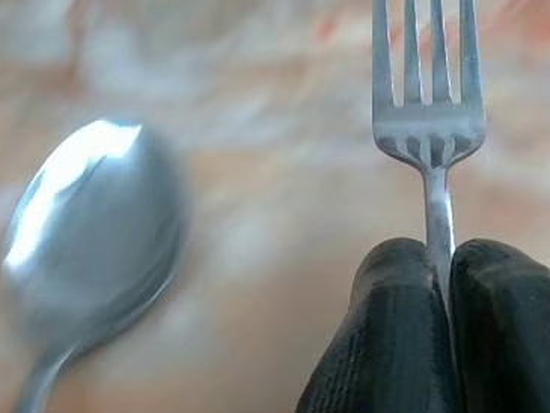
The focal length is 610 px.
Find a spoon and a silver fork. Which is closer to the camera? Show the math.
Spoon: pixel (92, 183), depth ≈ 16.6 cm
Silver fork: pixel (430, 137), depth ≈ 12.0 cm
Compare the depths: 12.0 < 16.6
Answer: silver fork
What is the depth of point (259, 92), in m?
0.206
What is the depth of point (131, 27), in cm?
24.3
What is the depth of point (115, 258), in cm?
14.6
